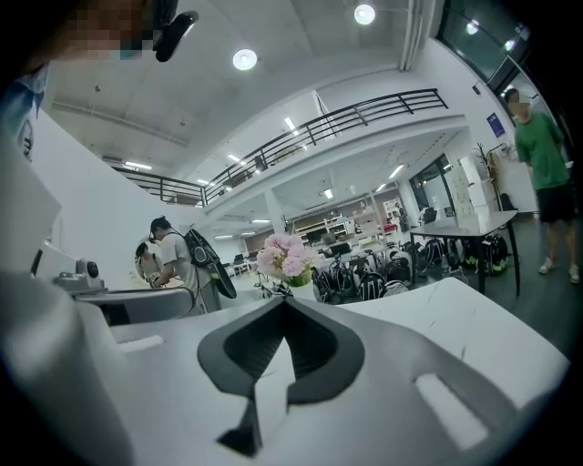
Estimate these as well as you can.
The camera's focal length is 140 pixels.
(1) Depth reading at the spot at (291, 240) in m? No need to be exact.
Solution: 0.3 m
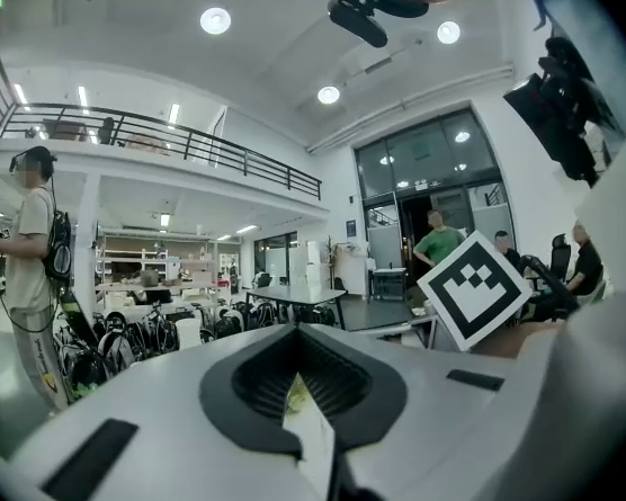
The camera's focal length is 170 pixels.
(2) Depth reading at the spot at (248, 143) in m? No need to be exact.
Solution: 3.5 m
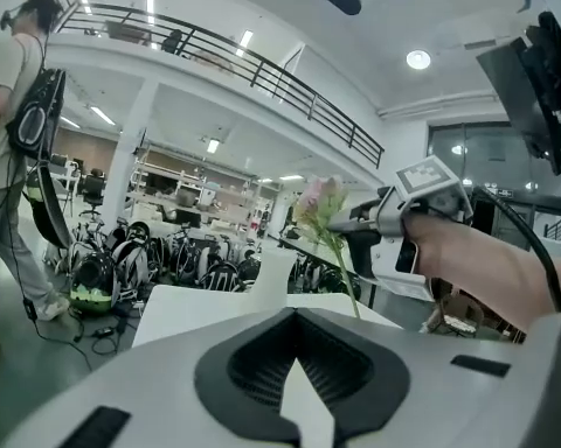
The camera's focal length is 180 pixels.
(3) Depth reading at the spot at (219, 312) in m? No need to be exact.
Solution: 0.4 m
